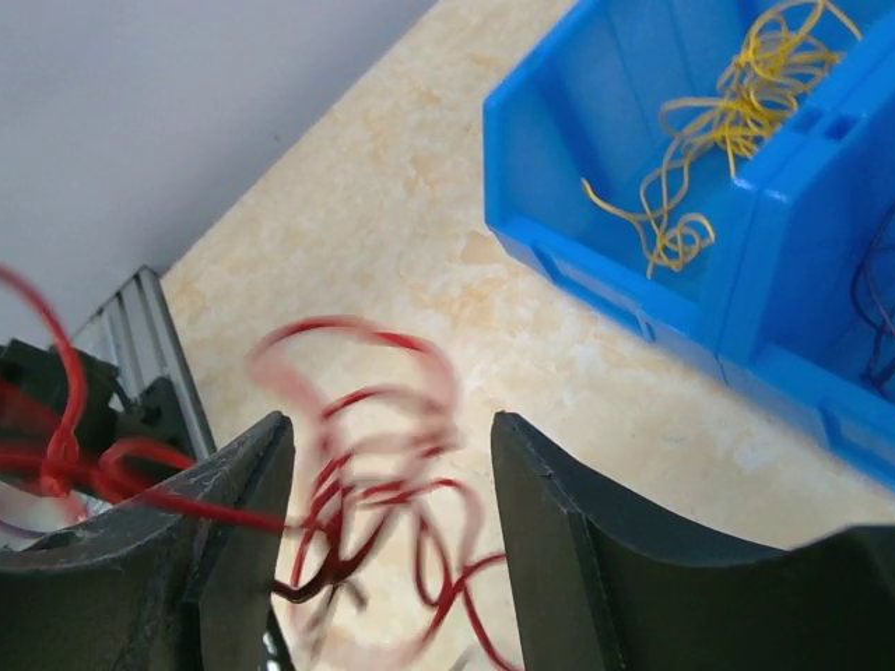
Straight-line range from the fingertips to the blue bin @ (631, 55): 275mm.
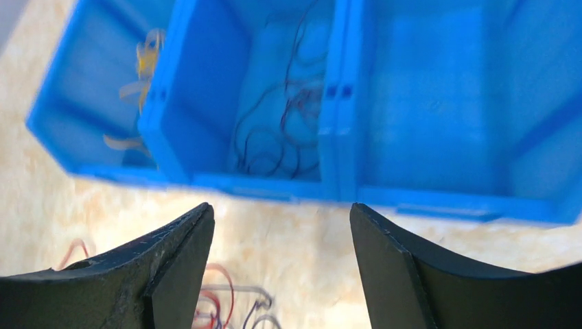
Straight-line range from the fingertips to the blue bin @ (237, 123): 219mm.
